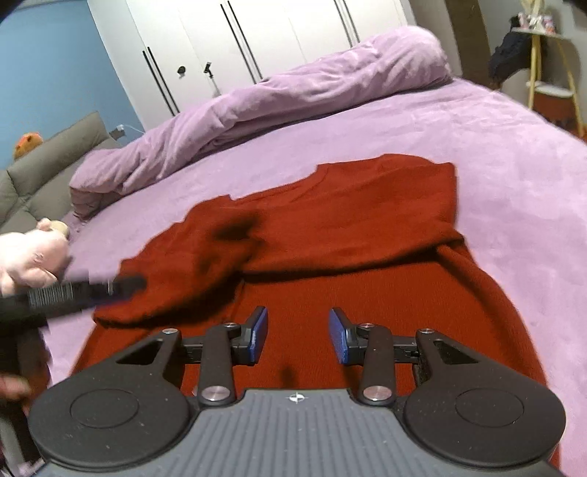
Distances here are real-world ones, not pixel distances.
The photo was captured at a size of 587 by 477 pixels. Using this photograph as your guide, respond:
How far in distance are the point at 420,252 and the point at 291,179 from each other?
280mm

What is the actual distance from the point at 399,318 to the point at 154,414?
174 mm

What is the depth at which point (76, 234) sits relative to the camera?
0.924 metres

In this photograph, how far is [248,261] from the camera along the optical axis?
278 mm

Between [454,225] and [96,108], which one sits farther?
[96,108]

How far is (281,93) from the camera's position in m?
0.699

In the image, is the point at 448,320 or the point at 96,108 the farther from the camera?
the point at 96,108

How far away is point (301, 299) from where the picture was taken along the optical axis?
23.3 centimetres

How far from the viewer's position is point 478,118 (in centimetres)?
37.8

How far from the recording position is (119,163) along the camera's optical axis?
2.956ft

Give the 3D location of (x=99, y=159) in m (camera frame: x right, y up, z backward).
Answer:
(-0.887, 0.409, -0.953)

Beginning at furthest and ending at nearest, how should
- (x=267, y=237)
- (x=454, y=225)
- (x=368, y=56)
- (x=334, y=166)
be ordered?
(x=368, y=56) > (x=334, y=166) > (x=267, y=237) > (x=454, y=225)

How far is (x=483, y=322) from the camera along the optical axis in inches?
5.74

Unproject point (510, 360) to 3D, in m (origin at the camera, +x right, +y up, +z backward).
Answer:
(0.133, -0.069, -0.116)

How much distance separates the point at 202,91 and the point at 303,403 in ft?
7.917

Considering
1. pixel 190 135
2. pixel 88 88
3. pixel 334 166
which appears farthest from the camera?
pixel 88 88

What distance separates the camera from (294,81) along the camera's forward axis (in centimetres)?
70.4

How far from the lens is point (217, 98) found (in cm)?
80.2

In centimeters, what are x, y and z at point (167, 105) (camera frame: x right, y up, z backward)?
(-113.1, 128.4, -198.5)

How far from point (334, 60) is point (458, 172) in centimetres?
68.6

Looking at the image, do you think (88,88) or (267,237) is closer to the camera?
(267,237)

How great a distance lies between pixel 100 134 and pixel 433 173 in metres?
2.022

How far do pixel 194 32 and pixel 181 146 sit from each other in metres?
1.619
